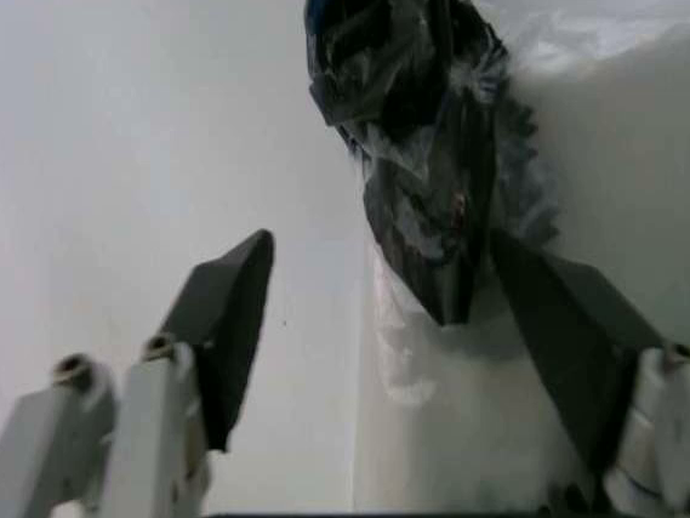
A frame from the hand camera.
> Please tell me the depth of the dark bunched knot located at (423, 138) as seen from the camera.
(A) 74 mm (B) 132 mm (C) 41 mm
(B)
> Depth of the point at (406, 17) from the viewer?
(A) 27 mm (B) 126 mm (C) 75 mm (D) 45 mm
(B)
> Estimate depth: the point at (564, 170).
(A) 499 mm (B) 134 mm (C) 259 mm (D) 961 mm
(B)
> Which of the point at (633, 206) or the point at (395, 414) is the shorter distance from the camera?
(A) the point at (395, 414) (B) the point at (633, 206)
(B)
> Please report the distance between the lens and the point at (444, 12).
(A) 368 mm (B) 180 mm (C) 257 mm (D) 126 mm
(D)
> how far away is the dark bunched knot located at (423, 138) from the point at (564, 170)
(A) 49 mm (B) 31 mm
(A)
